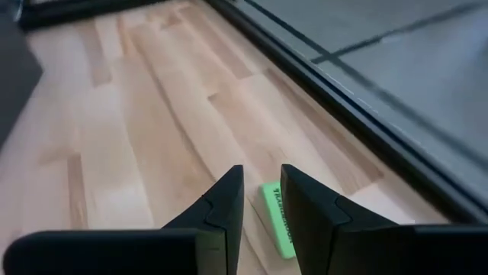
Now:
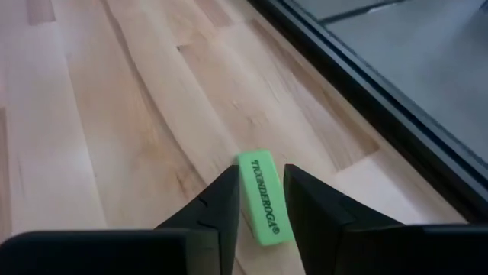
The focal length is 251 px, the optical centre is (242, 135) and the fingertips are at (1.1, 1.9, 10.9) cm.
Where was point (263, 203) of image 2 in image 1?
[284, 223]
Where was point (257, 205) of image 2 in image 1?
[279, 225]
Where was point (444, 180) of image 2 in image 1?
[444, 204]
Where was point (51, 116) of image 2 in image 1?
[113, 159]
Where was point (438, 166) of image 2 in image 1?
[437, 191]
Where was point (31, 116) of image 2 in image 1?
[98, 160]
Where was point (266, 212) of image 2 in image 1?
[287, 231]
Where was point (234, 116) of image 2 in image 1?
[257, 152]
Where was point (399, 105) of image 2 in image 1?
[397, 139]
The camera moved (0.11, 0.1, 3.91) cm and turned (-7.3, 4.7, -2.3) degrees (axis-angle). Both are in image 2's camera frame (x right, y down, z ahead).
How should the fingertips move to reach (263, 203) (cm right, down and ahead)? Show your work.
Match in image 1: (284, 223)
Lens distortion: small
With the camera's turn undone = (284, 223) rotated by (7.3, -4.7, 2.3) degrees = (259, 189)
Shift in y = 189 - 203 = -14 px
Pixels from centre = 189 - 135 = 54 px
Depth = (focal length * move down - pixels from centre * move ahead) / shift = (251 * 0.1 - 54 * 3.91) / (-14) = (25.1 - 211.14) / (-14) = -186.04 / (-14) = 13.3 cm
Right of the camera = (x - centre x) * depth / focal length = (263 - 242) * 13.3 / 251 = 1.1 cm
Down from the camera = (y - centre y) * depth / focal length = (203 - 135) * 13.3 / 251 = 3.6 cm
From the fingertips = (right, down, depth) - fingertips = (1.1, 3.6, 13.3) - (1.1, 1.9, 10.9) = (0.0, 1.7, 2.4) cm
If I closed now, would that point be between the fingertips? no
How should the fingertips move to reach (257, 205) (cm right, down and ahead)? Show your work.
Match in image 1: (279, 225)
Lens distortion: small
With the camera's turn undone = (279, 225) rotated by (7.3, -4.7, 2.3) degrees = (254, 191)
Shift in y = 191 - 205 = -14 px
Pixels from centre = 191 - 135 = 56 px
Depth = (focal length * move down - pixels from centre * move ahead) / shift = (251 * 0.1 - 56 * 3.91) / (-14) = (25.1 - 218.96) / (-14) = -193.86 / (-14) = 13.8 cm
Right of the camera = (x - centre x) * depth / focal length = (257 - 242) * 13.8 / 251 = 0.8 cm
Down from the camera = (y - centre y) * depth / focal length = (205 - 135) * 13.8 / 251 = 3.8 cm
From the fingertips = (right, down, depth) - fingertips = (0.8, 3.8, 13.8) - (1.1, 1.9, 10.9) = (-0.3, 1.9, 2.9) cm
If I closed now, would that point be between the fingertips? no
